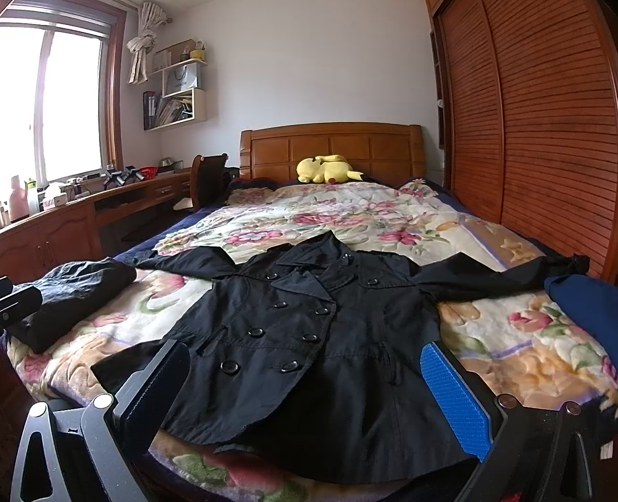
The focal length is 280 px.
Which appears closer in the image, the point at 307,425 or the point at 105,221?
the point at 307,425

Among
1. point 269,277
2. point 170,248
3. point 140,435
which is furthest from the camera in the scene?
point 170,248

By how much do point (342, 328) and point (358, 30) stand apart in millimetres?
2311

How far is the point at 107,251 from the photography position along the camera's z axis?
4.374 feet

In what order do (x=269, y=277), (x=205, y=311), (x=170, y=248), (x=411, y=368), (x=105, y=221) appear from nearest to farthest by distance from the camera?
1. (x=411, y=368)
2. (x=205, y=311)
3. (x=269, y=277)
4. (x=170, y=248)
5. (x=105, y=221)

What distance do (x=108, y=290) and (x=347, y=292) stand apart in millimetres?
567

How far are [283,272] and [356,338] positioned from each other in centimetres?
31.3

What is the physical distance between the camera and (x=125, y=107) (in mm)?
1708

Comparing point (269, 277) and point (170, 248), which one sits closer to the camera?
point (269, 277)

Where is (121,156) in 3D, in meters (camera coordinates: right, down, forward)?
(-1.433, -0.750, 1.739)

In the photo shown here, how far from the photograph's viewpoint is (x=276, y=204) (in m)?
1.625

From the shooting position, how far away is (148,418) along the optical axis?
0.220 feet

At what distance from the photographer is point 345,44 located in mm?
1777

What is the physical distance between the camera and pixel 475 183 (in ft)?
4.219

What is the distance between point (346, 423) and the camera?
0.238m

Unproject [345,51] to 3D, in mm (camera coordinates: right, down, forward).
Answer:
(293, -1571, 1800)

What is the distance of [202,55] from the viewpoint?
1843mm

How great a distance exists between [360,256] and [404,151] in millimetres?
1545

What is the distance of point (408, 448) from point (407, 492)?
4.6 centimetres

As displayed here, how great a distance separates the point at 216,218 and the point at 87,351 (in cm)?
102.6

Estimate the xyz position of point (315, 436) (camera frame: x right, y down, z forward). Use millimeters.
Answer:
(7, 173, 224)

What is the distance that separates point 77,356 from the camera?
0.320 meters

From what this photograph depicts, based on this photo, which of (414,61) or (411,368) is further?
(414,61)
